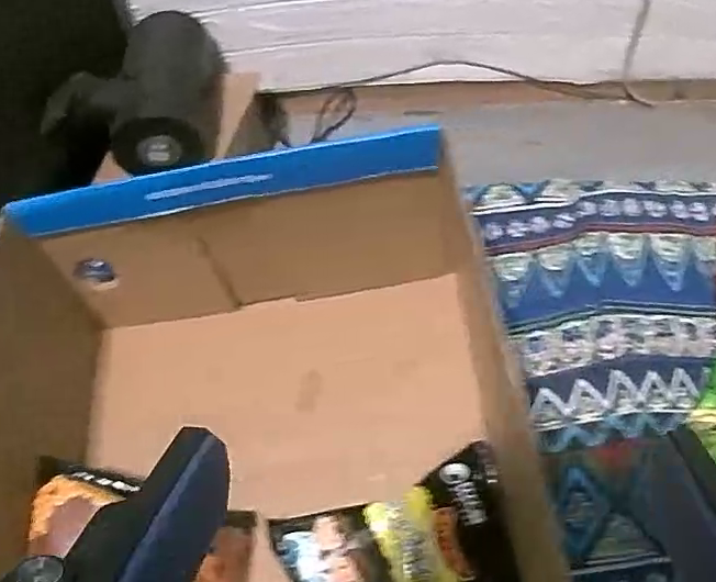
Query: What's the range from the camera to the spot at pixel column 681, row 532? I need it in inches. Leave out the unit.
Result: 3.5
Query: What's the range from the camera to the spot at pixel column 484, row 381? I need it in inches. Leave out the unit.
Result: 11.7
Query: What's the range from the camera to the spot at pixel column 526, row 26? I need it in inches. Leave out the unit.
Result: 34.0
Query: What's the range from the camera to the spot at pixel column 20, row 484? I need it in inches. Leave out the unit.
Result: 10.8
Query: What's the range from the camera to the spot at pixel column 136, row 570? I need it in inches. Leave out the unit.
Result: 3.1
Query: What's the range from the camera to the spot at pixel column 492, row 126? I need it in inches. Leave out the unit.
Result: 37.1
